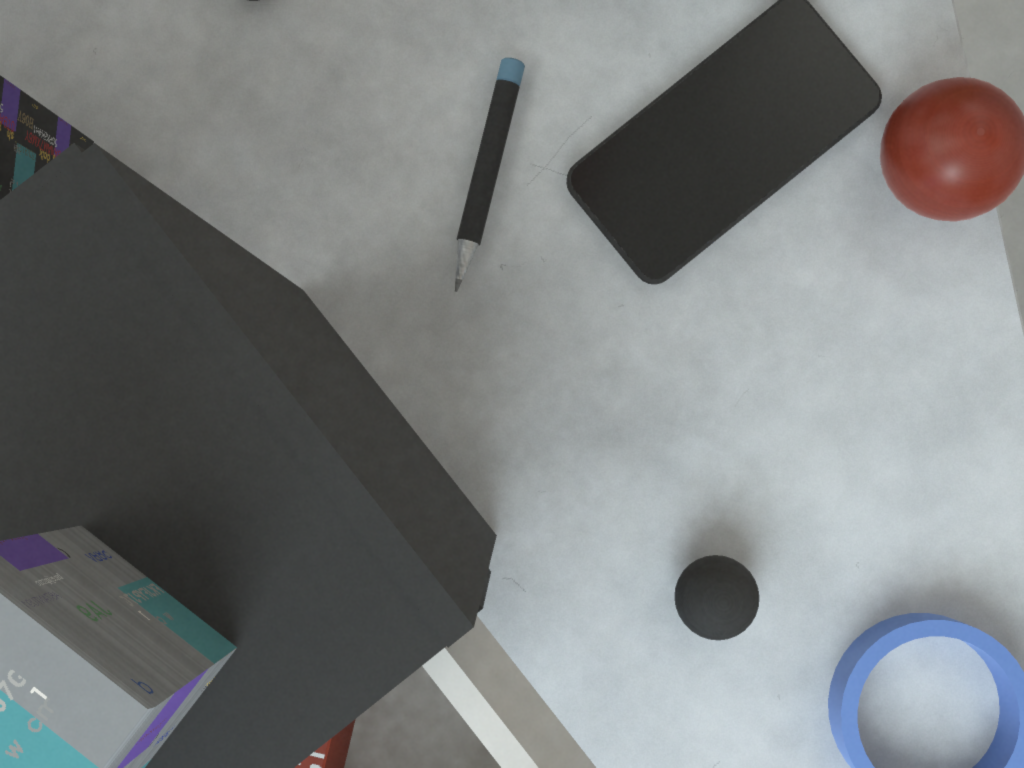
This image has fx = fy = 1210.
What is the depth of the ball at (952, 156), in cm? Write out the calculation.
Real size: about 6.4 cm
Edges: (952, 78), (952, 220)
Size in pixels = 220 - 78 = 142 px
Distance = focal length * real size / size in pixels = 1210 * 6.4 / 142 = 54.5 cm
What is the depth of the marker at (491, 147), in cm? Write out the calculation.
Real size: about 11.8 cm
Edges: (455, 291), (514, 58)
Size in pixels = sqrt((514 - 455)^2 + (291 - 58)^2) = 240 px
Distance = focal length * real size / size in pixels = 1210 * 11.8 / 240 = 59.5 cm
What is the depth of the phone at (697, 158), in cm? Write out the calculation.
Real size: about 15.2 cm
Edges: (604, 235), (842, 42)
Size in pixels = sqrt((842 - 604)^2 + (235 - 42)^2) = 306 px
Distance = focal length * real size / size in pixels = 1210 * 15.2 / 306 = 60.1 cm
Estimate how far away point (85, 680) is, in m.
0.231
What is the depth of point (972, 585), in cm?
59.1
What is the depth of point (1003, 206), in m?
1.468
